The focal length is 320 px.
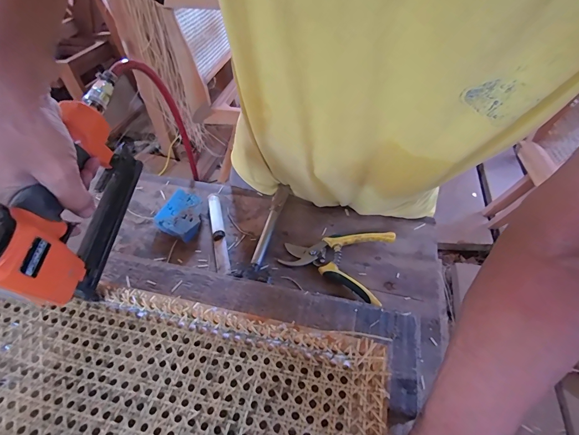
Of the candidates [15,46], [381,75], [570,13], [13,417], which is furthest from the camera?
[13,417]

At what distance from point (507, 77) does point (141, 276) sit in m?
0.448

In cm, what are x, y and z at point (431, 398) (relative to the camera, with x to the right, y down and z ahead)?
(12.6, 16.0, 28.2)

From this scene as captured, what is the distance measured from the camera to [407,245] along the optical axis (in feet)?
1.816

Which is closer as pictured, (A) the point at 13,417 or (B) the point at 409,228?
(A) the point at 13,417

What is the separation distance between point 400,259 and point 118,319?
41.9cm

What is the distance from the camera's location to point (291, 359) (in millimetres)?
336

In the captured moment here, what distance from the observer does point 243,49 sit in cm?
24.7

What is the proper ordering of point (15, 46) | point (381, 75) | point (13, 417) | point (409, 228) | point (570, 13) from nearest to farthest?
point (570, 13) < point (381, 75) < point (15, 46) < point (13, 417) < point (409, 228)

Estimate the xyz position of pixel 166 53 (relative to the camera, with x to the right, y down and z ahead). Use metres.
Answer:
(-0.585, -0.777, 1.517)

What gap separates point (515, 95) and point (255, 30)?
6.75 inches

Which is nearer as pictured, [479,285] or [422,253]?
[479,285]

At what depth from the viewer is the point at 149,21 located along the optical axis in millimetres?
1433

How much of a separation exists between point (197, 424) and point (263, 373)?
0.073 m

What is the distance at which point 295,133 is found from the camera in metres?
0.331

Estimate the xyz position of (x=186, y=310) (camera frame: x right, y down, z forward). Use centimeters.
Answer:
(-11.8, 10.6, 36.4)

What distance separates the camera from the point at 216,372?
33.0 cm

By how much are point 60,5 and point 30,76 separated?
77mm

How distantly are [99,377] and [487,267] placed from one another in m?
0.389

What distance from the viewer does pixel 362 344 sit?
33.7 cm

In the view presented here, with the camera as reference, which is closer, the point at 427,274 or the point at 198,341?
the point at 198,341

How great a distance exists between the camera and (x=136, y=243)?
0.585 meters

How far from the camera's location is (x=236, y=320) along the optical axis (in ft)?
1.157
